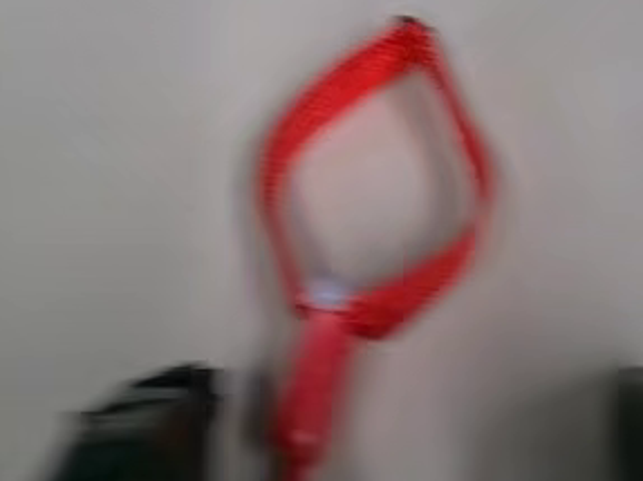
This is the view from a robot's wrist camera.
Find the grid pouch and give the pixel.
I'd need a view that shows the grid pouch, and this one doesn't.
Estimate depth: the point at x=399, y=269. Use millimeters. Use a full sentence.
Measured from the camera, the point at x=399, y=269 is 108 millimeters away.
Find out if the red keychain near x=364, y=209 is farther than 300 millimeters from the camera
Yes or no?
no
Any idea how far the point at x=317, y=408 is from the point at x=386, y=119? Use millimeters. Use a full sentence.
From the point at x=317, y=408 to the point at x=386, y=119 it is 42 millimeters.
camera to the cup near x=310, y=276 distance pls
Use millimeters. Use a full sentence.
I can't tell, because I don't see any cup.
